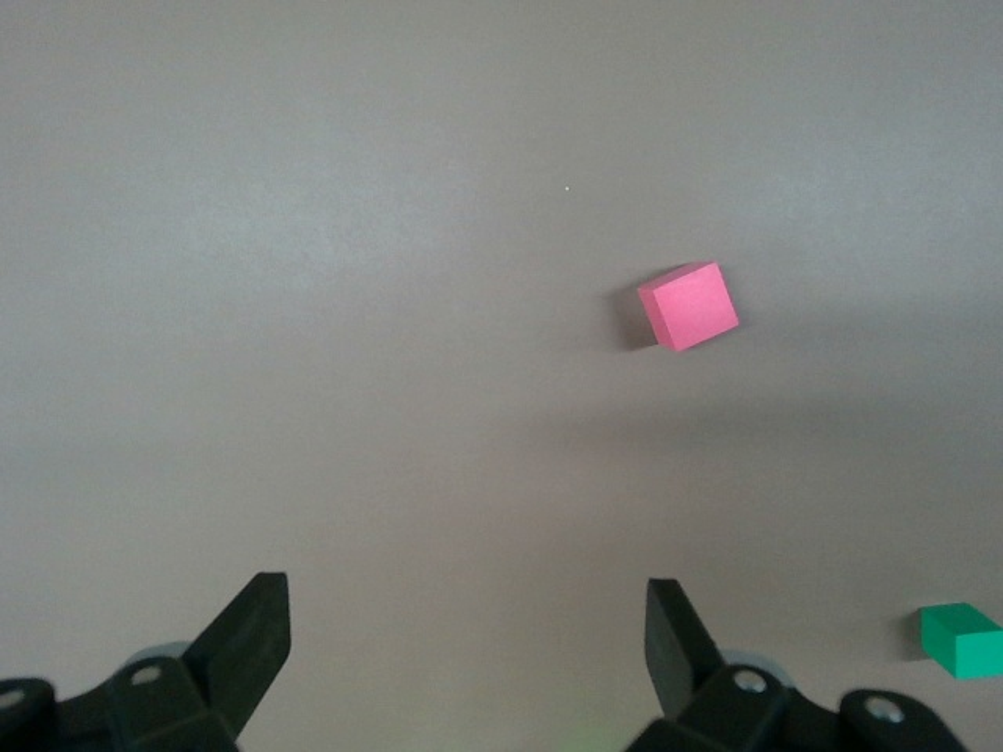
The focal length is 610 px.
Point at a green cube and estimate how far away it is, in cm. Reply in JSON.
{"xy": [959, 639], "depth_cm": 59.3}
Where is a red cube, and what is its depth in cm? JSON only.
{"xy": [687, 306], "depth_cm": 52.0}
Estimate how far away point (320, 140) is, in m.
0.55
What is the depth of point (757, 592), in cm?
63.4
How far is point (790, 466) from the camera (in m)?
0.61
